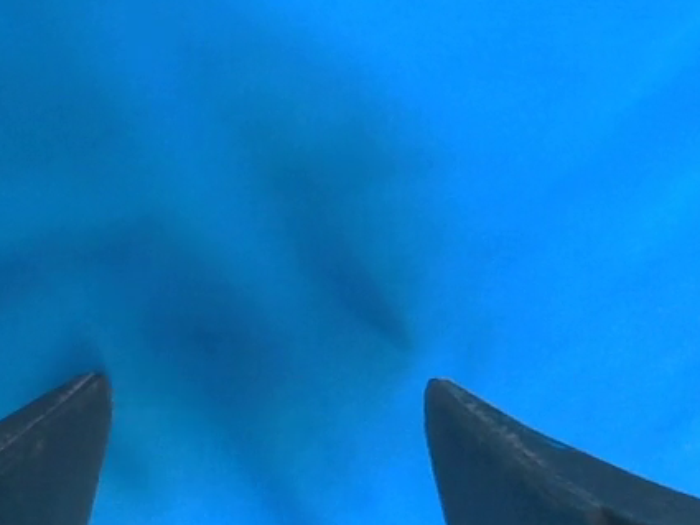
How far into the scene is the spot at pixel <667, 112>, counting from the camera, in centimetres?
15.3 centimetres, roughly.
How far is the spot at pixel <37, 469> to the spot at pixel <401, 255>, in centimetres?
9.0 centimetres
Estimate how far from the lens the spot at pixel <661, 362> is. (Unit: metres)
Roughly 0.182 metres from the viewpoint.
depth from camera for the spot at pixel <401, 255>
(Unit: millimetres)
It's about 153 millimetres away.
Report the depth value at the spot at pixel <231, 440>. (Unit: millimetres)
About 160 millimetres from the camera.
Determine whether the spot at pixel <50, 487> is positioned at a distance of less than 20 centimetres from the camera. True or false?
true
